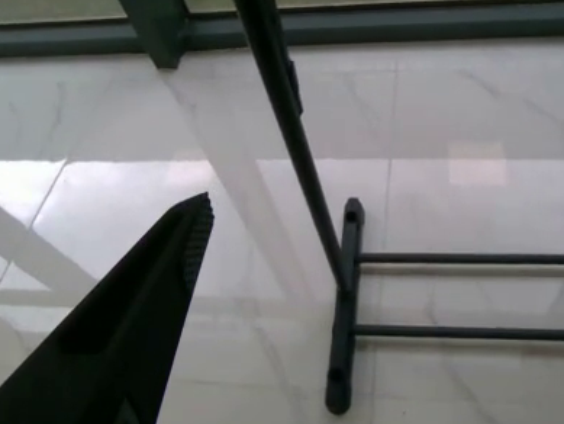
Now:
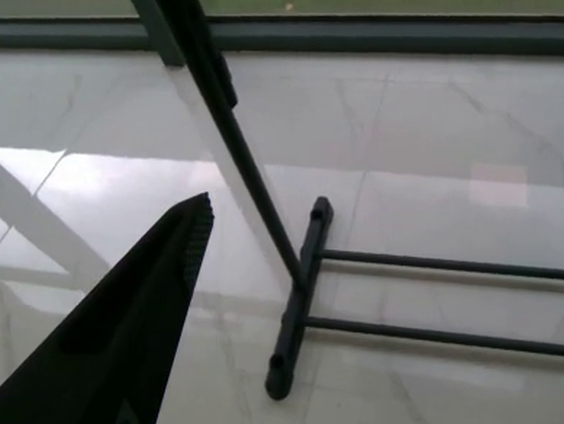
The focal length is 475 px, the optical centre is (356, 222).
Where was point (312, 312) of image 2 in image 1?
[360, 320]
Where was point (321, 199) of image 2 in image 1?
[351, 200]
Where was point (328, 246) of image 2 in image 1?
[366, 249]
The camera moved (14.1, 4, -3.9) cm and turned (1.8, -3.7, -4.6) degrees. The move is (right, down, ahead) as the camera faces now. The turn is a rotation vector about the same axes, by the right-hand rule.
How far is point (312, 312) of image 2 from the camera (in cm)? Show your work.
Match in image 1: (360, 320)
Lens distortion: small
Corrected for the turn = (360, 320) rotated by (-1.8, 3.7, 4.6) degrees = (382, 337)
Shift in x = 382 - 312 = 70 px
Pixels from centre = 382 - 356 = 26 px
Depth = (focal length × move right - pixels from centre × move ahead) / shift = (475 × 14.1 - 26 × (-3.9)) / 70 = (6697.5 - (-101.4)) / 70 = 6798.9 / 70 = 97.1 cm
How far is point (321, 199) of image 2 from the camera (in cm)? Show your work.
Match in image 1: (351, 200)
Lens distortion: small
Corrected for the turn = (351, 200) rotated by (-1.8, 3.7, 4.6) degrees = (383, 216)
Shift in x = 383 - 321 = 62 px
Pixels from centre = 383 - 356 = 27 px
Depth = (focal length × move right - pixels from centre × move ahead) / shift = (475 × 14.1 - 27 × (-3.9)) / 62 = (6697.5 - (-105.3)) / 62 = 6802.8 / 62 = 109.7 cm
